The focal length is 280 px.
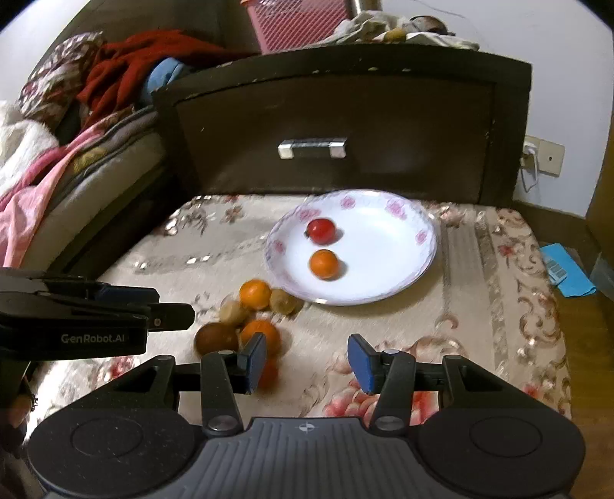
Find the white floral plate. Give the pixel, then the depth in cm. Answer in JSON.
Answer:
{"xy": [391, 268], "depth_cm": 28.0}

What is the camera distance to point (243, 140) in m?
0.38

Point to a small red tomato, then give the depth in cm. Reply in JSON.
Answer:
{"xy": [321, 230], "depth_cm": 31.5}

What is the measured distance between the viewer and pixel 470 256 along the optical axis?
278mm

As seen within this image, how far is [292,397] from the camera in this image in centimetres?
21.4

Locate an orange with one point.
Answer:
[271, 336]

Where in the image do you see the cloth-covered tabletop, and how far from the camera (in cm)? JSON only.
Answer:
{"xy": [479, 318], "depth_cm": 22.5}

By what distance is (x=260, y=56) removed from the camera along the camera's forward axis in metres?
0.27

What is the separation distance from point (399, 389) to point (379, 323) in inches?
7.18

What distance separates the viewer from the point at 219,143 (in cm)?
39.1

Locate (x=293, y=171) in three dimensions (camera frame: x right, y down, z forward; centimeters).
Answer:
(-2.1, -14.2, 38.9)

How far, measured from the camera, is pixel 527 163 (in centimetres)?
53.7

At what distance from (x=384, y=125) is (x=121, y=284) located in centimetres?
40.8

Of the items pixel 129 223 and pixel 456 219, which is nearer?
pixel 456 219

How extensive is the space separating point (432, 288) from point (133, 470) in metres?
0.28

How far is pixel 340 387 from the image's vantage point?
0.21 m

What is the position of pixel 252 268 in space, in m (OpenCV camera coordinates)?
(-0.066, -0.004, 0.332)

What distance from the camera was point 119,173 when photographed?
1.180 ft

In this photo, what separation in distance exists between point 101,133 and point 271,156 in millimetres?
310

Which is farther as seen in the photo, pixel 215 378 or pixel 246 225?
pixel 246 225

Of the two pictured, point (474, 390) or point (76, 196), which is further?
point (76, 196)
